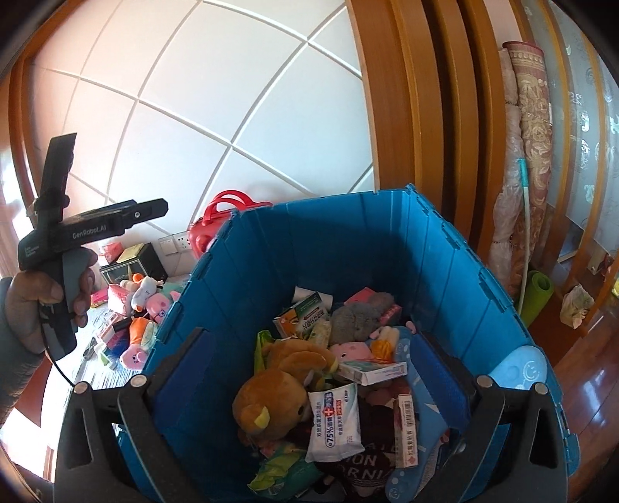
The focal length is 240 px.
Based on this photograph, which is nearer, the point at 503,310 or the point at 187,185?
the point at 503,310

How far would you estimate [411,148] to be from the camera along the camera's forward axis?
1.974 ft

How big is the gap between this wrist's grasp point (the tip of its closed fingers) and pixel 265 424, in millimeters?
193

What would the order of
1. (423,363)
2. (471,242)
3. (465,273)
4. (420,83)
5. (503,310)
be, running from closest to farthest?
(423,363)
(503,310)
(465,273)
(420,83)
(471,242)

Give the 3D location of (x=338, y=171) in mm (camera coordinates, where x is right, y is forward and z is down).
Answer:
(99, 753, -305)

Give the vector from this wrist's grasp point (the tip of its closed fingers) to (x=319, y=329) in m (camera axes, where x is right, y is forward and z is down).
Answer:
(0.022, 0.378, 0.110)

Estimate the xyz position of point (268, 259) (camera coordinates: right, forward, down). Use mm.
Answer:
(-101, 588, -8)

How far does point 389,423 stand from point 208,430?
0.243 metres

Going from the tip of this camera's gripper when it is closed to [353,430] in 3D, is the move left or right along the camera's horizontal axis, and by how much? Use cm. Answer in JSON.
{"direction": "right", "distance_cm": 5.2}

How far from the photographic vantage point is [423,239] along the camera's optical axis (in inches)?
16.11

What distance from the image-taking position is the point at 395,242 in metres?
0.542

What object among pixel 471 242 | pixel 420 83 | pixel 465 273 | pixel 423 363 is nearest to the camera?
pixel 423 363

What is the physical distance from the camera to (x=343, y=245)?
1.839 feet

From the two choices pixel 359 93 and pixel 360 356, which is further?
pixel 359 93

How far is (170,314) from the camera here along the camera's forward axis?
0.848 feet

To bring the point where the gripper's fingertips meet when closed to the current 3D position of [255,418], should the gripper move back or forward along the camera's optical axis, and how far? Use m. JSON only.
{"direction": "forward", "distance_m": 0.098}

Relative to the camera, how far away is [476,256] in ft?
0.820

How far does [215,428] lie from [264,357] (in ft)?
0.536

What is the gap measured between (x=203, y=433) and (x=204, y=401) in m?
0.047

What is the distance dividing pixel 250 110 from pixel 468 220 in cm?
81.9

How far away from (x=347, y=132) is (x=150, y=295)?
82.7cm

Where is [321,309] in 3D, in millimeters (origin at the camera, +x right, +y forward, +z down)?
(31, 578, 115)

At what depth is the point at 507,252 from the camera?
776 mm

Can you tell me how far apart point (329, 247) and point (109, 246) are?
0.929 m

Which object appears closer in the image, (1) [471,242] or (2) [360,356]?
(2) [360,356]

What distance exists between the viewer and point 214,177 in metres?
0.735

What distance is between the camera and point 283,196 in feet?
2.604
